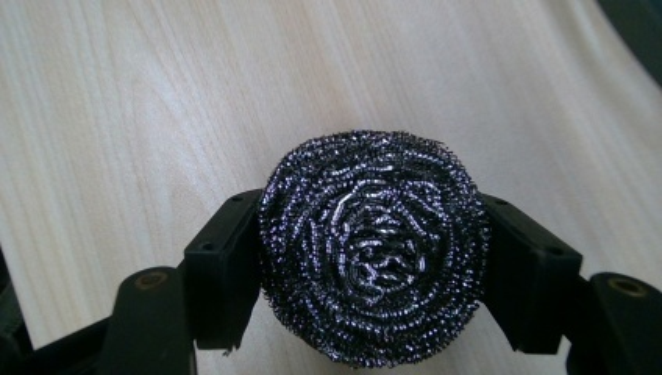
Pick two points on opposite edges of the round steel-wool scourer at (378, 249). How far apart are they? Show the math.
Physical size ≈ 4.5 cm
Endpoints: (263, 249), (486, 249)
Apparent size = 486 − 263 = 223 px
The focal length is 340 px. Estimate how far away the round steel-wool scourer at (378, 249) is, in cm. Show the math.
Distance = focal length × physical size ÷ apparent size = 340 × 4.5 ÷ 223 = 6.9 cm
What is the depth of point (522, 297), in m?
0.066
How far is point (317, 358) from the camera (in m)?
0.119
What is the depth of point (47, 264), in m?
0.123
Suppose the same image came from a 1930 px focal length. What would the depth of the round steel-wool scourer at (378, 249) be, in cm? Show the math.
Distance = focal length × physical size ÷ apparent size = 1930 × 4.5 ÷ 223 = 38.9 cm
